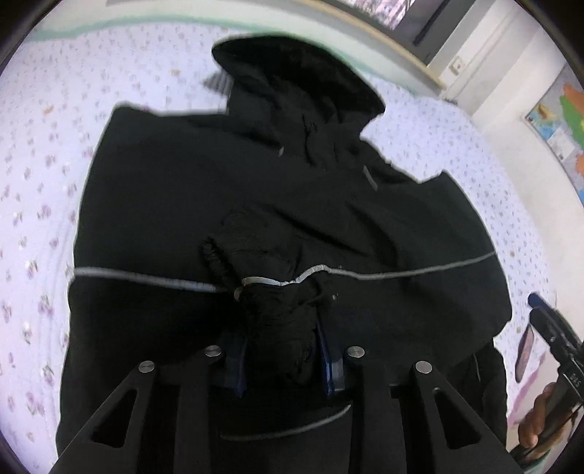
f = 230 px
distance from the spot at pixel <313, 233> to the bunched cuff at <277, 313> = 7 cm
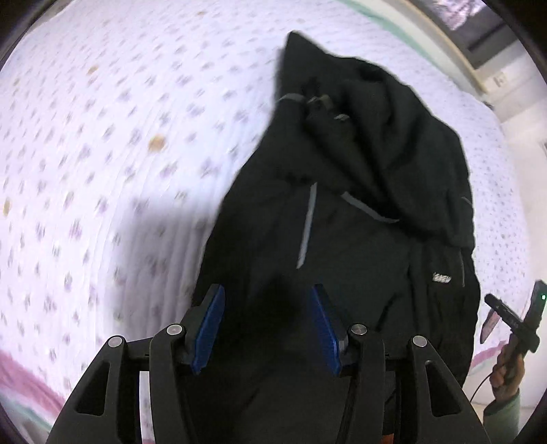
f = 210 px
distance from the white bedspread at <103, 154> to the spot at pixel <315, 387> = 29 cm
